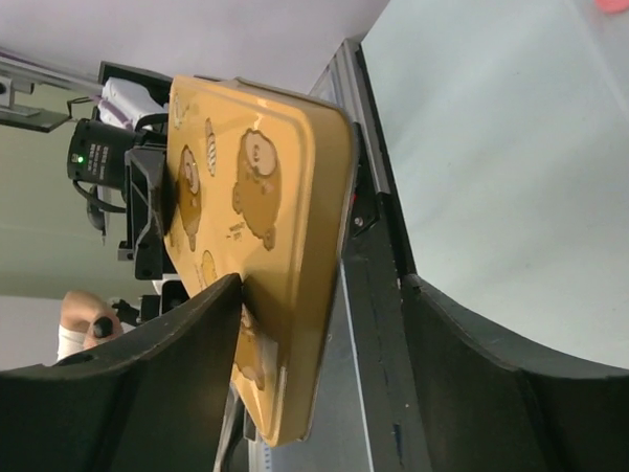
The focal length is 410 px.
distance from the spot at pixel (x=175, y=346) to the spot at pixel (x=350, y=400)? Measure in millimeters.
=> 569
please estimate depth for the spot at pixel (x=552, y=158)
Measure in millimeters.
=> 383
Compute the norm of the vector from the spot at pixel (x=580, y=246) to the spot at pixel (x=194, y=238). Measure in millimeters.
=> 322
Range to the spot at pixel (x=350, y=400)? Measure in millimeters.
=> 604
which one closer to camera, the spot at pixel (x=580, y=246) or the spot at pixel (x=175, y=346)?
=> spot at pixel (x=175, y=346)
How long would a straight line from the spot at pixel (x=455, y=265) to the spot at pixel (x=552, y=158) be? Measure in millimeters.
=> 153
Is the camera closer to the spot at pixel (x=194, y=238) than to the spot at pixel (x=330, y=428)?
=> Yep.
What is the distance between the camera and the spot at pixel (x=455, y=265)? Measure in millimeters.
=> 470
